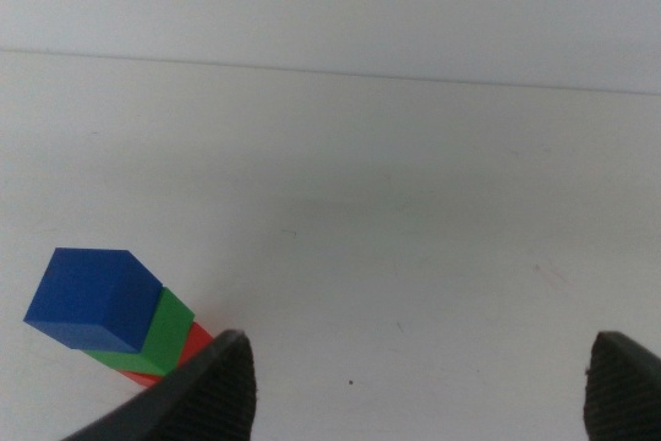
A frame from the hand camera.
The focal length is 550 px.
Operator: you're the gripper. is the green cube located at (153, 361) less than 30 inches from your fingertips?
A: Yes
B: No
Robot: A
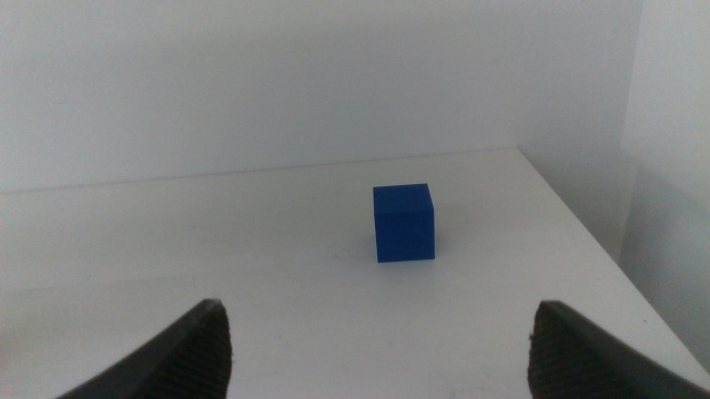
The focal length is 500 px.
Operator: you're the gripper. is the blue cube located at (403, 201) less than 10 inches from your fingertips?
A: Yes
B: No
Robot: B
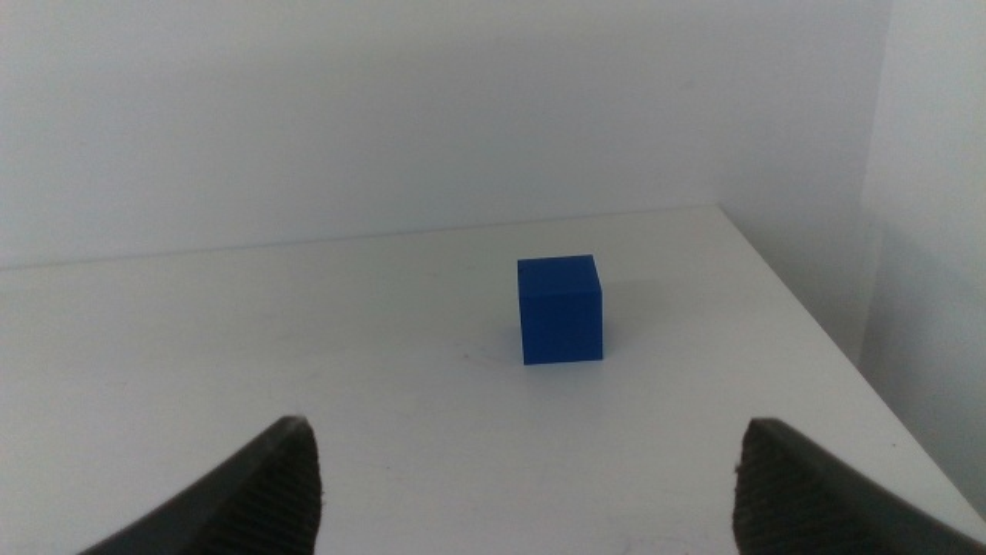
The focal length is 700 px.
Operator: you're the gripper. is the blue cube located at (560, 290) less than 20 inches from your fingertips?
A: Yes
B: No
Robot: A
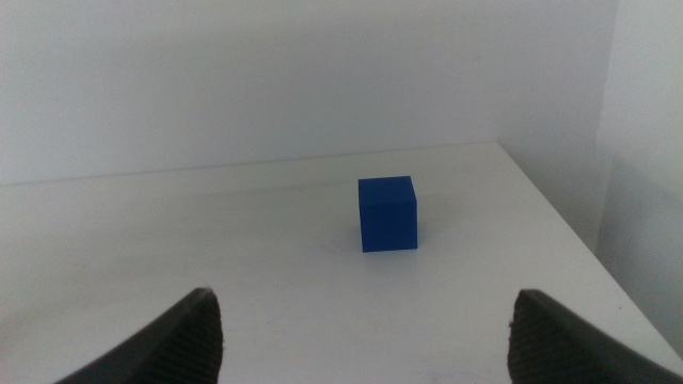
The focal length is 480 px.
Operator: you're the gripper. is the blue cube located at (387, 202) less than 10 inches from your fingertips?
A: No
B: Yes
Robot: A
